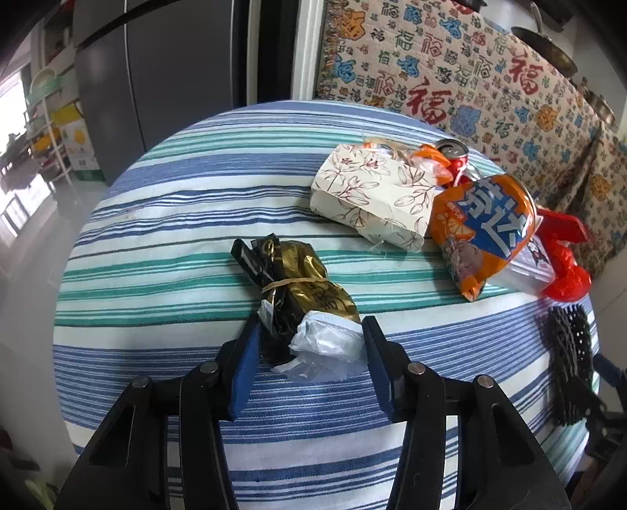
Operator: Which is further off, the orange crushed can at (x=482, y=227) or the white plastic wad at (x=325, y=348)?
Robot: the orange crushed can
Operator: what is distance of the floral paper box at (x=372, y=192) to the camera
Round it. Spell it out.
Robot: fifteen centimetres
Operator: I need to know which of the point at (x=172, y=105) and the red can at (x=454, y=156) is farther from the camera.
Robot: the point at (x=172, y=105)
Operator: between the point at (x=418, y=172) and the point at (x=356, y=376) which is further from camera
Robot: the point at (x=418, y=172)
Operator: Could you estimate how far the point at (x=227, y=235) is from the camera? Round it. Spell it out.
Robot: seventeen centimetres
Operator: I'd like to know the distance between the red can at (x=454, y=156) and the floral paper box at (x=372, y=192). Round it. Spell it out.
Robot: seventeen centimetres
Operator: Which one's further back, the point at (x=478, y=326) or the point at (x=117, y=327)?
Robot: the point at (x=478, y=326)
